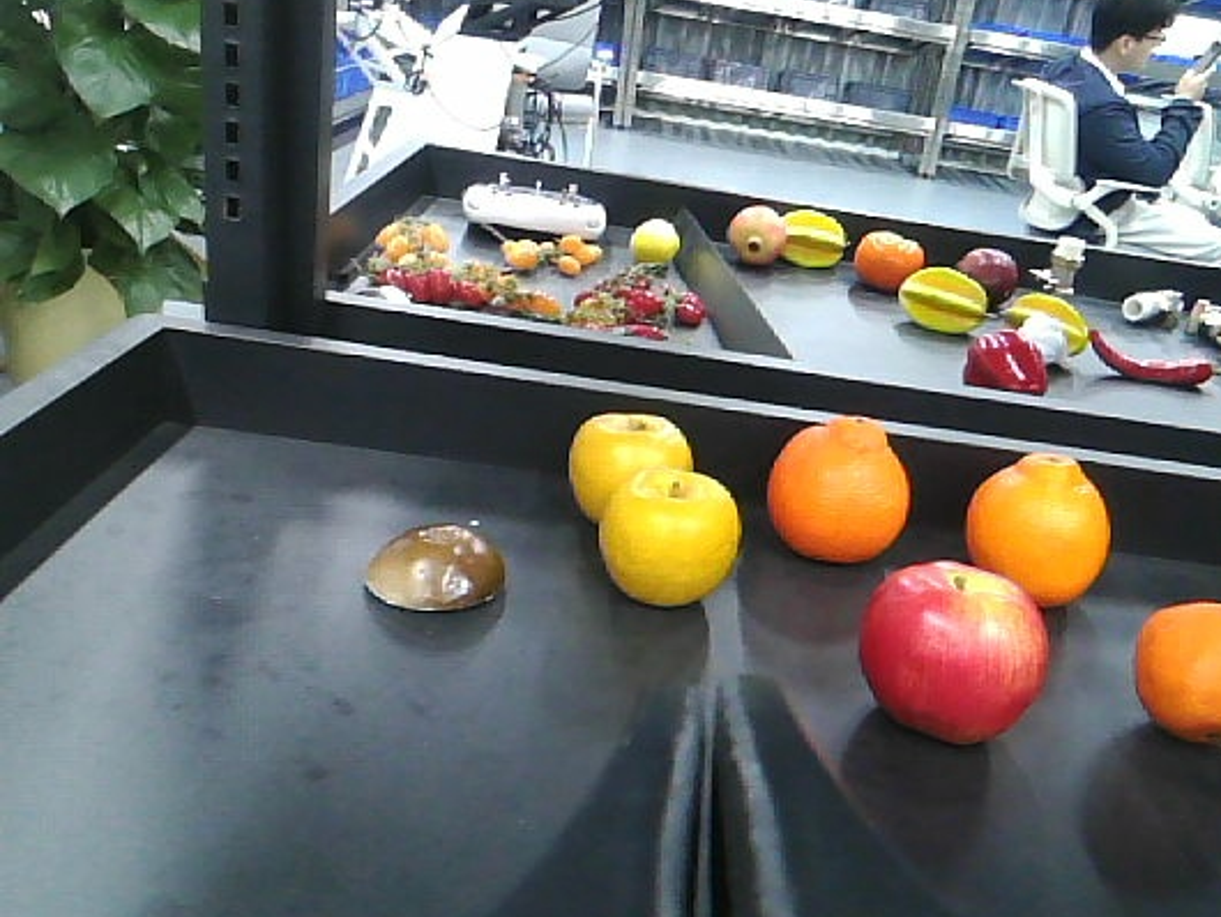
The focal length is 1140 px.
Question: How much jaw opening does the apple at pixel (954, 641) require? [cm] A rough figure will do. Answer in JSON.
Answer: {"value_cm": 9}

Question: What depth does the camera see the apple at pixel (954, 641) at? [cm] A rough figure will do. Answer in JSON.
Answer: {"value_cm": 57}

